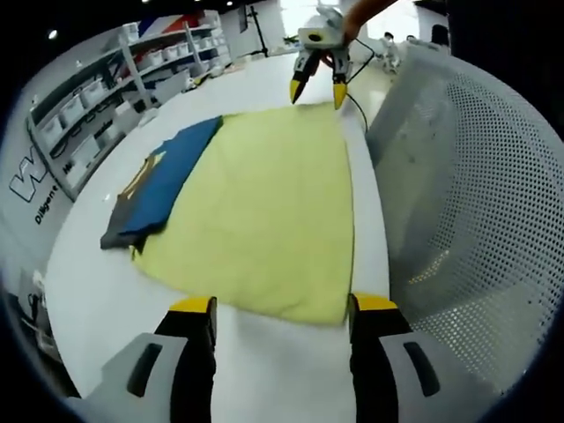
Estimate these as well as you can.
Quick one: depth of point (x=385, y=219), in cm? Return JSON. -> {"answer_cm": 17.2}
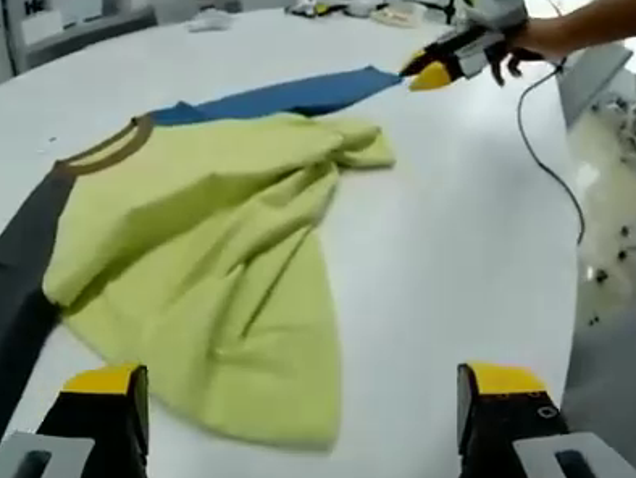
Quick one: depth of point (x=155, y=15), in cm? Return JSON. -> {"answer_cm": 155.1}
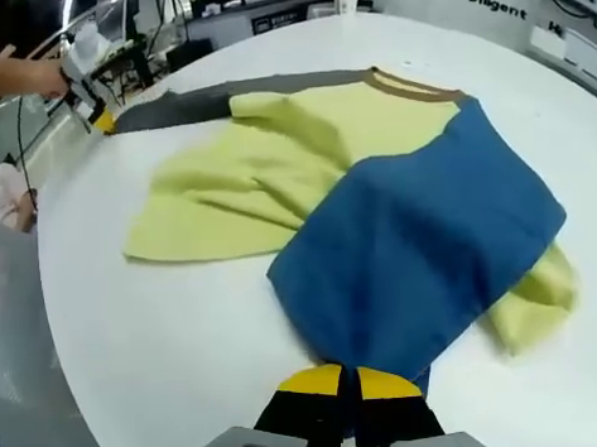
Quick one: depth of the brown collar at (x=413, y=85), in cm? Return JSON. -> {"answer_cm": 29.7}
